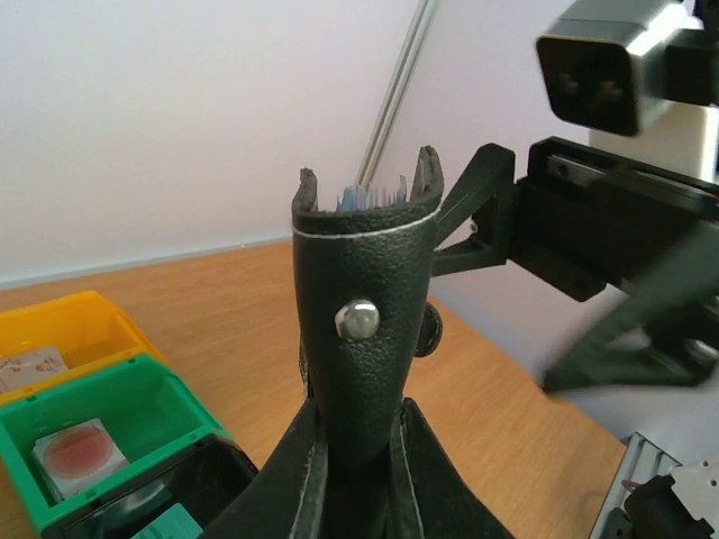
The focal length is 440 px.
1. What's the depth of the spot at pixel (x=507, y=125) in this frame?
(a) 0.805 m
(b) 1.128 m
(a) 0.805 m
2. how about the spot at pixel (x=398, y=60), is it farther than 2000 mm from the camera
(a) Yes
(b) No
(b) No
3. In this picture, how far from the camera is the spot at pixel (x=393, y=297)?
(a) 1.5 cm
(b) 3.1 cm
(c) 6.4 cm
(c) 6.4 cm
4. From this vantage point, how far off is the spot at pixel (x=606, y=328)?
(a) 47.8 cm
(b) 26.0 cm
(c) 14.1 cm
(c) 14.1 cm
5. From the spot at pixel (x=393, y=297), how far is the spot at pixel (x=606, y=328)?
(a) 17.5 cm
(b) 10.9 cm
(b) 10.9 cm
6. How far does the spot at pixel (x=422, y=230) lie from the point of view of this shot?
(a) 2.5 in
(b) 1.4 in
(a) 2.5 in
